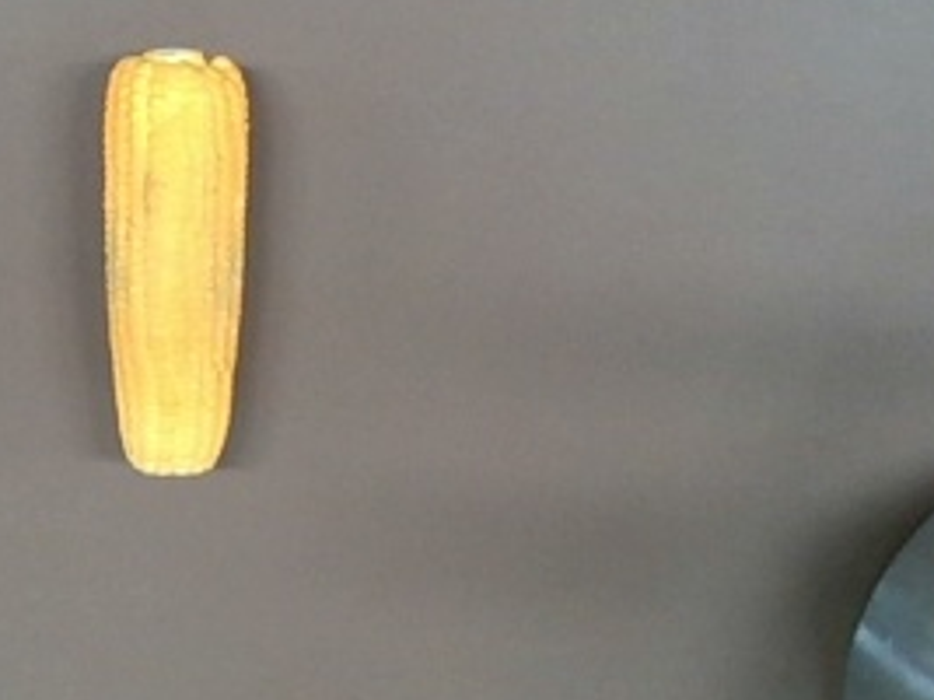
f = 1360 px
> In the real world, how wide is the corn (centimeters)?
4.8 centimeters
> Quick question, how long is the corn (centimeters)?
15.3 centimeters
